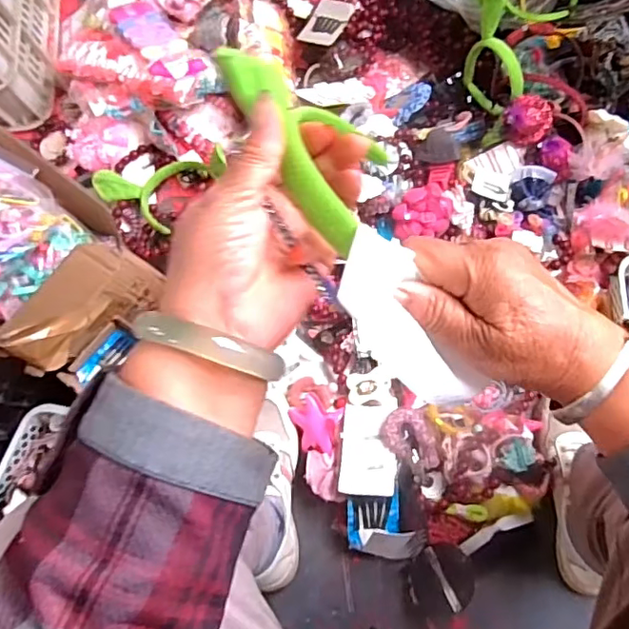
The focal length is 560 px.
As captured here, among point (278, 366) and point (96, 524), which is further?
point (278, 366)

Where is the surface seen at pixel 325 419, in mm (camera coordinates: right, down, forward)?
(19, 134, 741)

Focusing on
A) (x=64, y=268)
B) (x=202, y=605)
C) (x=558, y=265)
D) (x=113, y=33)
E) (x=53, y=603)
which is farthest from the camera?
(x=113, y=33)

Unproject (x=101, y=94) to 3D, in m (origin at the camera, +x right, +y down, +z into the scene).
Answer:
(-0.315, -0.332, 0.844)

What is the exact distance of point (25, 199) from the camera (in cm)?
58.5

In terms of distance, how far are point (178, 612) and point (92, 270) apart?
45.2 cm

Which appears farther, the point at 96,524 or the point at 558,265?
the point at 558,265

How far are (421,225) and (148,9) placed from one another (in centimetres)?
53.7

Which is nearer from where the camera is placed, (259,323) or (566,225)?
(259,323)

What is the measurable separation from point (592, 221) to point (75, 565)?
0.73 m

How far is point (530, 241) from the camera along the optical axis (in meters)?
0.75

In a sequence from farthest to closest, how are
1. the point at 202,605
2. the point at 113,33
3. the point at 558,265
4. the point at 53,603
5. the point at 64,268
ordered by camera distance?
the point at 113,33, the point at 558,265, the point at 64,268, the point at 202,605, the point at 53,603

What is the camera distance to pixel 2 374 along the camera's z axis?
0.72m

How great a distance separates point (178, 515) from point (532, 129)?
0.71 metres

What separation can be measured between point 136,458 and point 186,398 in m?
0.03

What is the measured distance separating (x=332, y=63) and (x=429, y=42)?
0.16 metres

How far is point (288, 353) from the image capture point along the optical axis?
82.3 centimetres

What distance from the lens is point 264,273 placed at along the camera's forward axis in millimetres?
280

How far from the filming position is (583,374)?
9.99 inches

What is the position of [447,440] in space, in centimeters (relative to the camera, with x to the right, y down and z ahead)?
(17.0, 15.5, 69.6)

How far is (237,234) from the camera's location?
0.859ft

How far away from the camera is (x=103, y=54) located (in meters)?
0.83

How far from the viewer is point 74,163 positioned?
0.88m
